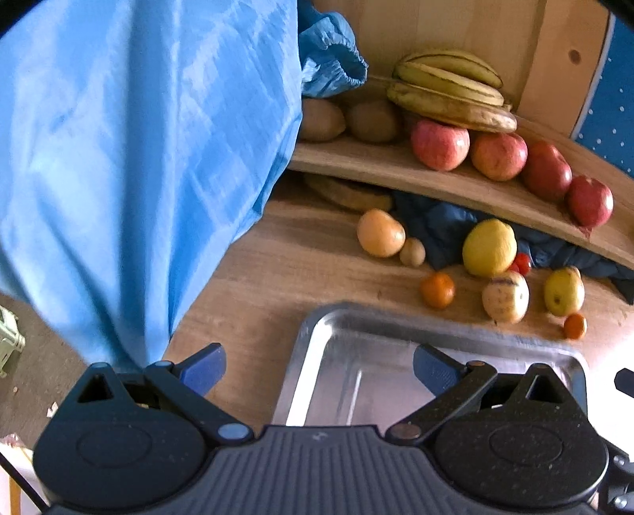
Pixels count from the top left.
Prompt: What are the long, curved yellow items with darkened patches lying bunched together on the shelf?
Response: Bananas

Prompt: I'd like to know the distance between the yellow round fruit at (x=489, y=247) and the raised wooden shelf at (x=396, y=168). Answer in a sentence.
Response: A string stretched from the yellow round fruit at (x=489, y=247) to the raised wooden shelf at (x=396, y=168) would measure 122 millimetres.

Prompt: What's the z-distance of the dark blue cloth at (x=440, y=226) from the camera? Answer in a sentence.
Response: From the look of it, the dark blue cloth at (x=440, y=226) is 282 millimetres from the camera.

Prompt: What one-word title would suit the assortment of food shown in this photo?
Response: Fruit

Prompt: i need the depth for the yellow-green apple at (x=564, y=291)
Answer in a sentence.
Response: Measured from the camera, the yellow-green apple at (x=564, y=291) is 221 millimetres away.

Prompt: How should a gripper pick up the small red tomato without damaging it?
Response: Close the gripper slowly and use only light pressure so the skin doesn't split.

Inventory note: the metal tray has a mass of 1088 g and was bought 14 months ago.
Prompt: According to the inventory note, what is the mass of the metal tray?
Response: The metal tray has a mass of 1088 g.

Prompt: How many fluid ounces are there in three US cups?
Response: There are 24 US fluid ounces in three US cups.

